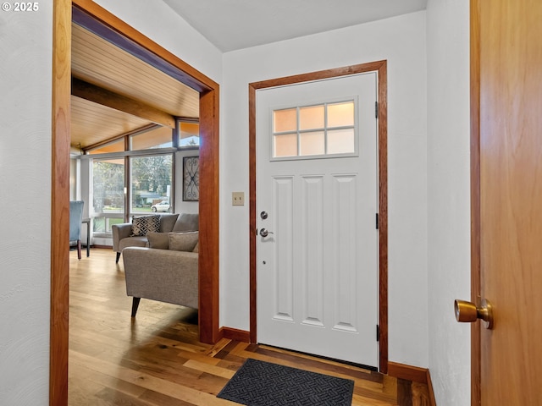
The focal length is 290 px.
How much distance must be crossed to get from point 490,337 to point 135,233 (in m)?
5.30

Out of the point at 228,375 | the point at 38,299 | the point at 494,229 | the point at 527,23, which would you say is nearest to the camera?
the point at 527,23

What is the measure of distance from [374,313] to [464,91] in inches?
60.7

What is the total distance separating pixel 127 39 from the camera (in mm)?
1585

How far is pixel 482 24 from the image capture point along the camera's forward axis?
69cm

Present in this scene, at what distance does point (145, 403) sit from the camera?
161cm

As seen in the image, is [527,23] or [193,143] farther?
[193,143]

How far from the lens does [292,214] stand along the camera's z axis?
7.30 ft

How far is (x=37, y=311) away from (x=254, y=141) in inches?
67.0

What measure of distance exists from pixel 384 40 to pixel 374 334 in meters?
2.04

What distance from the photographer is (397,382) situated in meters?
1.84

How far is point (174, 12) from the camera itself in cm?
194

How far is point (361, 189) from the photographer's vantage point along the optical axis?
204 centimetres

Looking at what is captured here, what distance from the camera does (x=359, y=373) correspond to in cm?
193

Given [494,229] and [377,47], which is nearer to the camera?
[494,229]

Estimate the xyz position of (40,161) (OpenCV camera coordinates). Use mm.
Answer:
(-943, -171, 1171)

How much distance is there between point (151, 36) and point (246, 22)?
695 mm

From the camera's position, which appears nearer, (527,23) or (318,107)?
(527,23)

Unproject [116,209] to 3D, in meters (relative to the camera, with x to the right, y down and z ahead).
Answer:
(-3.61, 0.15, 6.70)

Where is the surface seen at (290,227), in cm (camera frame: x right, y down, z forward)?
(15, 19, 223)

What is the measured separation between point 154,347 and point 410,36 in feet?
9.53

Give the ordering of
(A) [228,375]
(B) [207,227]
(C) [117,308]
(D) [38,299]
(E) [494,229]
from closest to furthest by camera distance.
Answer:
(E) [494,229] → (D) [38,299] → (A) [228,375] → (B) [207,227] → (C) [117,308]

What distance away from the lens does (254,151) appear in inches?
91.7
